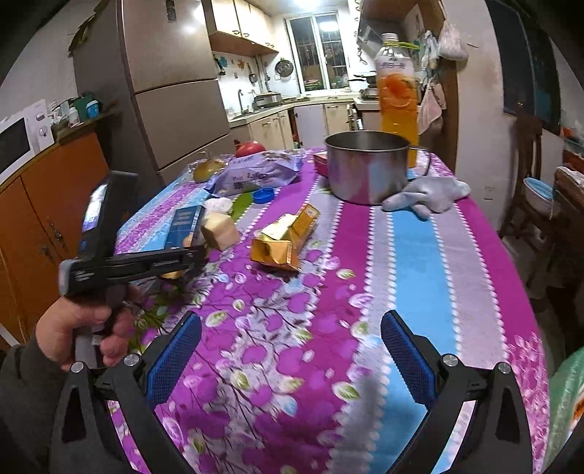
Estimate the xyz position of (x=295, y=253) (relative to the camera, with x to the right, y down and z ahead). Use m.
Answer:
(0.003, 0.004, 0.234)

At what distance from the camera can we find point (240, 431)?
12.2cm

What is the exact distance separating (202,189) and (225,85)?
2.302 meters

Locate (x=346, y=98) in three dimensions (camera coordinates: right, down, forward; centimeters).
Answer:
(68.2, -188.6, 229.0)

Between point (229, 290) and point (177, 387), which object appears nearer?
point (177, 387)

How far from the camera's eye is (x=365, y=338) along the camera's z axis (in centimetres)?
16.9

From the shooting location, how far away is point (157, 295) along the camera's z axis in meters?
0.247

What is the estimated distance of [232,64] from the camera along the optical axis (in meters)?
1.955

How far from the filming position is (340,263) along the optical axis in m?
0.241

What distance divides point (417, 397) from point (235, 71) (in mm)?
3094

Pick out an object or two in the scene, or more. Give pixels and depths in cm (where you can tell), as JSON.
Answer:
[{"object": "purple snack bag", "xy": [252, 175], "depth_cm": 40.1}, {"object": "steel pot", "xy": [367, 164], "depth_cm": 28.1}, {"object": "grey cloth", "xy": [427, 195], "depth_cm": 26.6}, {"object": "orange drink bottle", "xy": [398, 98], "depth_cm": 32.4}, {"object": "green bin", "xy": [566, 401]}]

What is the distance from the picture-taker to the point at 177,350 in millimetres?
83

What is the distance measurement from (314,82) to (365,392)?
366.9cm

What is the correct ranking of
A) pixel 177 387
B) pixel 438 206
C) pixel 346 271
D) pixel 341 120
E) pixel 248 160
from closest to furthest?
pixel 177 387
pixel 346 271
pixel 438 206
pixel 248 160
pixel 341 120

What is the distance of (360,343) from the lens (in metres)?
0.167

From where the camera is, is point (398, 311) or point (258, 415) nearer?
point (258, 415)

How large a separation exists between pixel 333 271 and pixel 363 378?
11.7cm

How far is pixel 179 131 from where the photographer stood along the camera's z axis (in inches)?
30.94
